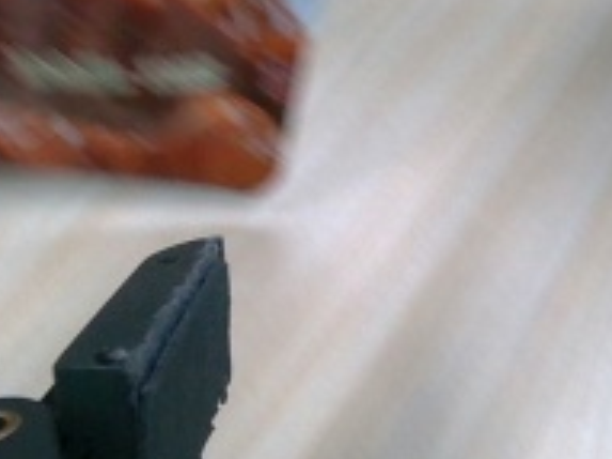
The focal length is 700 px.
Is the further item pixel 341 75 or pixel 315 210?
pixel 341 75

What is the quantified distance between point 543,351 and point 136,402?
0.139 m

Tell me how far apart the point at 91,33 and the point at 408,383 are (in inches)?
4.60

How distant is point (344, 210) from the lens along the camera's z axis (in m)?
0.203

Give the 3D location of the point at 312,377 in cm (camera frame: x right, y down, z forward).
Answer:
(0.2, 3.7, 17.4)

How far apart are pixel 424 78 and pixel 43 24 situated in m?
0.120

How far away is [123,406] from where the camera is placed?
70mm

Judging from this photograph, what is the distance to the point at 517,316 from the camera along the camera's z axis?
18.7 centimetres

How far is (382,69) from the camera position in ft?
0.776

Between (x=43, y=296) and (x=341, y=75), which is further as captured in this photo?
(x=341, y=75)

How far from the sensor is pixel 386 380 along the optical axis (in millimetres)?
175

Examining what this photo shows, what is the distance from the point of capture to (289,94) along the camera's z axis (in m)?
0.191

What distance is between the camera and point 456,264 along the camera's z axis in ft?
0.640

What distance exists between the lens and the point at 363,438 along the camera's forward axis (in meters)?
0.166

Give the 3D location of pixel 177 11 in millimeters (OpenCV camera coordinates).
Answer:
(-31, -53, 174)

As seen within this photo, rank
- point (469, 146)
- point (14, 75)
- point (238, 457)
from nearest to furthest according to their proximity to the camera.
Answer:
point (238, 457) → point (14, 75) → point (469, 146)

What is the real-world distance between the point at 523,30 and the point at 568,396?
0.468 feet

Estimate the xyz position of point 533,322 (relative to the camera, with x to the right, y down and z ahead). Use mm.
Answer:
(63, 26, 186)

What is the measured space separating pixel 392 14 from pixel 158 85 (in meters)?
0.106

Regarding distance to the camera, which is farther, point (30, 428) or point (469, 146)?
point (469, 146)

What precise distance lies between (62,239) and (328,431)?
0.087m

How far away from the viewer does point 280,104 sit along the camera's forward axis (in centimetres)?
19.1

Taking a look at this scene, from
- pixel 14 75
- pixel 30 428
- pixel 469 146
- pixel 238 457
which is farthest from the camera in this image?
pixel 469 146
